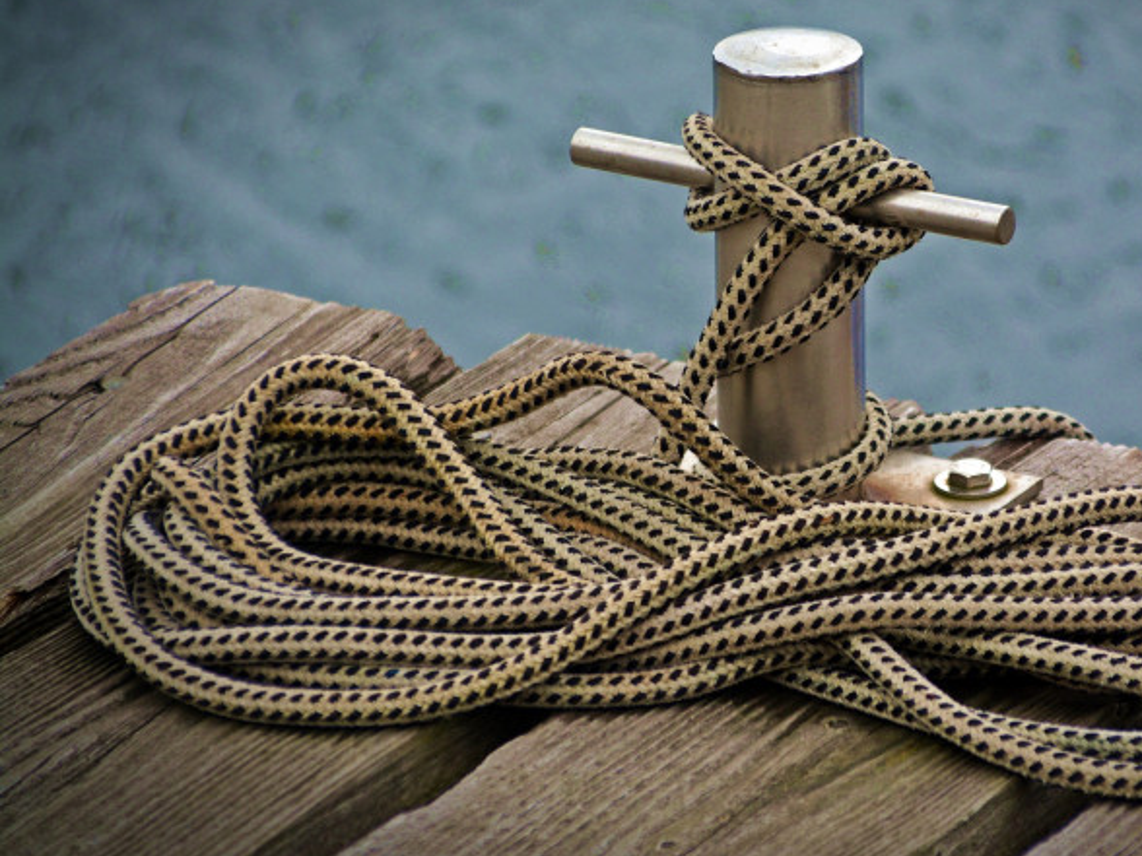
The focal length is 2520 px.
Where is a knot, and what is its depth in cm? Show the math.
Position in the image: (791, 224)
Opposite edges: (678, 457), (838, 142)
Size in pixels = √((838 − 678)² + (457 − 142)²) = 353 px
Physical size ≈ 13.7 cm
Depth = focal length × physical size / size in pixels = 2520 × 13.7 / 353 = 97.8 cm
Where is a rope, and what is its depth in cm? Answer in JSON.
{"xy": [713, 561], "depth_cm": 93.9}
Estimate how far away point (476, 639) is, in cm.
93.5
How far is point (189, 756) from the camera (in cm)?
91.6
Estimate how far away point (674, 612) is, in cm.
93.5
